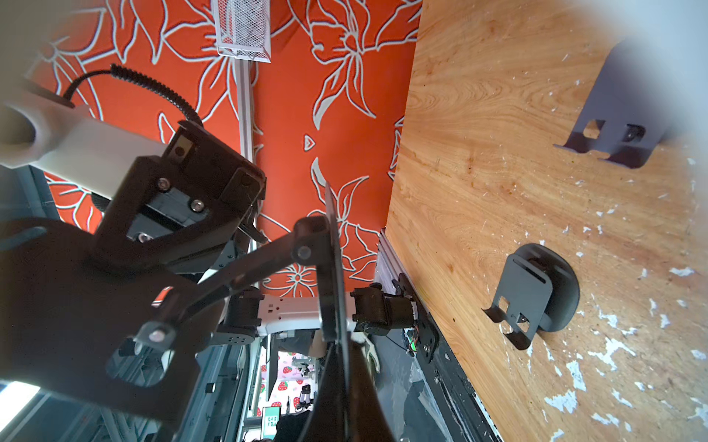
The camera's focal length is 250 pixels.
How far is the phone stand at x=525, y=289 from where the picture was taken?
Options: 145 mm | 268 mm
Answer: 268 mm
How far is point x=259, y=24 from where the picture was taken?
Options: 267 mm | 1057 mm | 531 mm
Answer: 531 mm
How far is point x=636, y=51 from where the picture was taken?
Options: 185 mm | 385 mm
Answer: 185 mm
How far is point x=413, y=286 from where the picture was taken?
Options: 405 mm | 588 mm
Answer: 588 mm
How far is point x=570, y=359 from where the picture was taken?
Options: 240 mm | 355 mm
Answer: 240 mm
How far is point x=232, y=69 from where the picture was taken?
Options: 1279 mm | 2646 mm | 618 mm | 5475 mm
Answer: 618 mm
